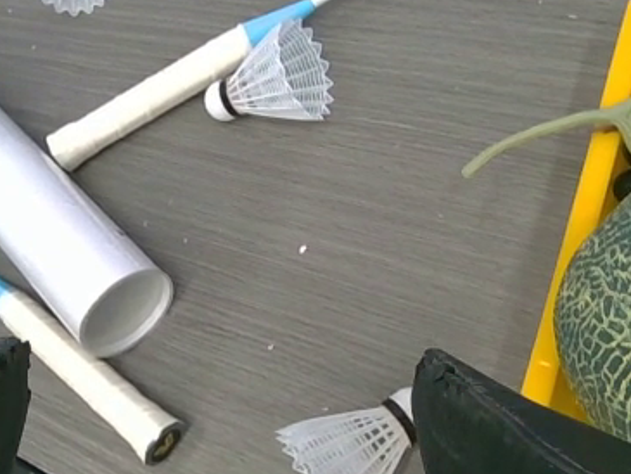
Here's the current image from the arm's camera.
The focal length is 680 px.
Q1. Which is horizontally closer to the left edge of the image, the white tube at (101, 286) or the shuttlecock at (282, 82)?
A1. The white tube.

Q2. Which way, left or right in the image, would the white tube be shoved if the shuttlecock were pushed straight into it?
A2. Left.

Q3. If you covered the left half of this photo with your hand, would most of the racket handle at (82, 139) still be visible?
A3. No.

